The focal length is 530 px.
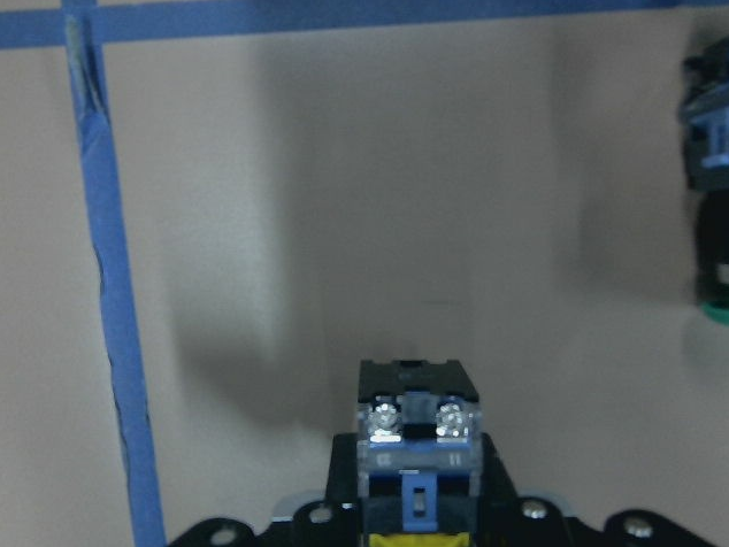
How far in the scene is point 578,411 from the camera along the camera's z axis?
181 millimetres

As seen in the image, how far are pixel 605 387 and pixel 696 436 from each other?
3.8 centimetres

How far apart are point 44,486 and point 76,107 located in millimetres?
124

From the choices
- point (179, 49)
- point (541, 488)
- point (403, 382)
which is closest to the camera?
point (403, 382)

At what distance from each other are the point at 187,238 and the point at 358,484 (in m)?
0.09

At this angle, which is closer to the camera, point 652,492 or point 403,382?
point 403,382

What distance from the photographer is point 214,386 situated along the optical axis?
17.6cm

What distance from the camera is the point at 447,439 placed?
0.13 m

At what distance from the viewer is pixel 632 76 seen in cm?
16.7

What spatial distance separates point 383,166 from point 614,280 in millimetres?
85

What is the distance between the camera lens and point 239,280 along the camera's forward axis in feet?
0.56

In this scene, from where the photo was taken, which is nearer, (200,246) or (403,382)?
(403,382)

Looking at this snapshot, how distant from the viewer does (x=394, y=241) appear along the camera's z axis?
171mm

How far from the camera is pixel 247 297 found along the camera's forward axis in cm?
17.3

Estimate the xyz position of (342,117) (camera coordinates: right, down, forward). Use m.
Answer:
(-0.007, -0.049, 0.166)

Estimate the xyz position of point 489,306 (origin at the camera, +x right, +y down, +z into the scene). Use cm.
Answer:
(4.1, 1.1, 17.5)

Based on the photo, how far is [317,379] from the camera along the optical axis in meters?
0.18

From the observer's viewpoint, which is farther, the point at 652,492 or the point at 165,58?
the point at 652,492

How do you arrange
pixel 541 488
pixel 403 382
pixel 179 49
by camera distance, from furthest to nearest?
pixel 541 488
pixel 179 49
pixel 403 382

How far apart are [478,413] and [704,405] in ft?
0.33

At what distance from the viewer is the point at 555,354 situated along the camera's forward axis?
0.18m

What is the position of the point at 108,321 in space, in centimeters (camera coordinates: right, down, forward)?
(-8.2, 1.5, 17.2)

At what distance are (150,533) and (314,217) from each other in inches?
4.76
